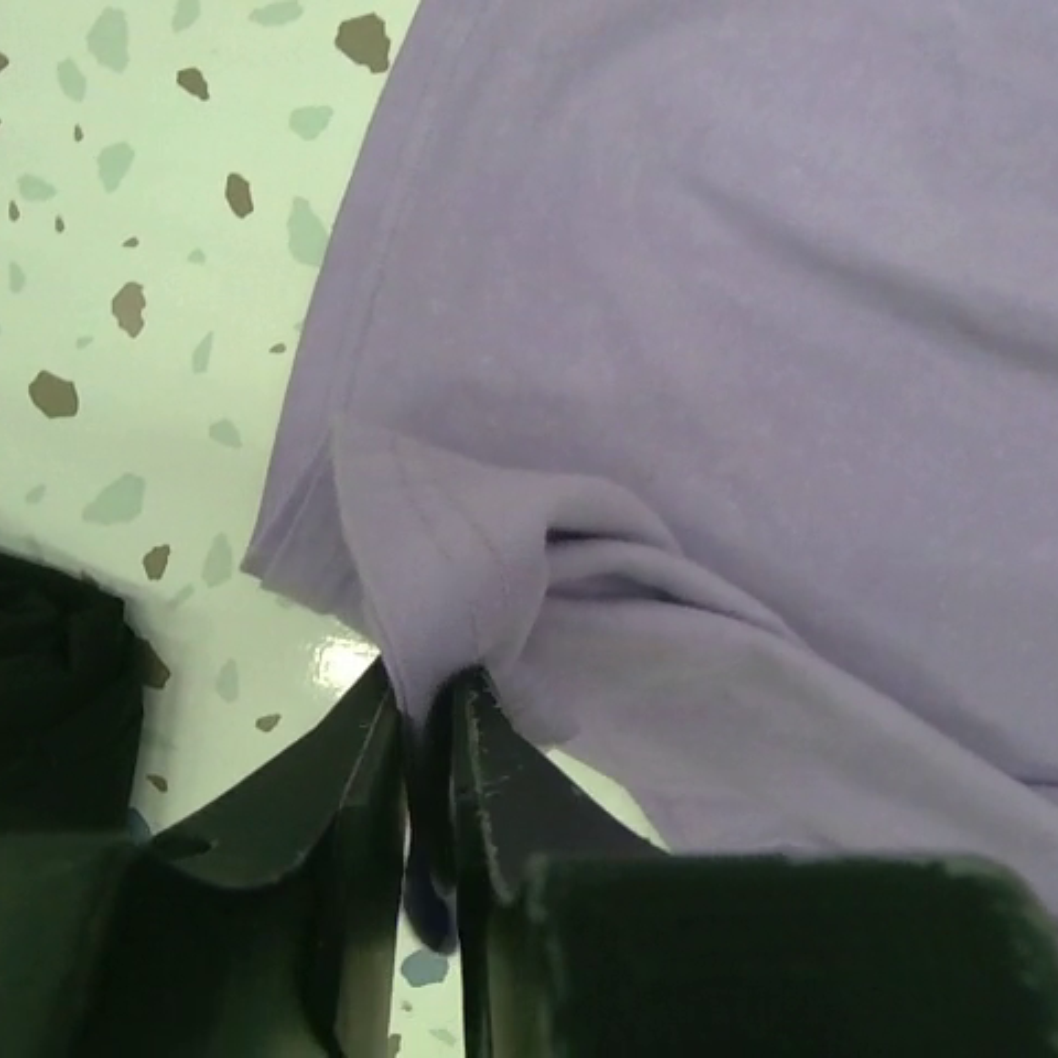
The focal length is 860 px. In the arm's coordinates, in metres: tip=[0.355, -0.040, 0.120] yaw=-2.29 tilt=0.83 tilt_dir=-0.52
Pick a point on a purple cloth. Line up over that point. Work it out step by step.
Purple cloth: at (726, 408)
Where the gripper would land: (431, 678)
Error right in the image ≈ 0.056 m
Error up in the image ≈ 0.057 m
Image right, in the arm's axes = (cos(yaw), sin(yaw)) = (cos(-2.29), sin(-2.29)) = (-0.659, -0.752)
Image up, in the arm's axes = (-sin(yaw), cos(yaw)) = (0.752, -0.659)
Move = error right · image right + error up · image up = 0.056 · (-0.659, -0.752) + 0.057 · (0.752, -0.659) = (0.006, -0.080) m
Target = tip + move = (0.355, -0.040) + (0.006, -0.080) = (0.361, -0.120) m
Length of the move = √(0.006² + (-0.080)²) = 0.080 m
Lined up before moving (within 0.02 m)? 0.080 ≥ 0.02, so no
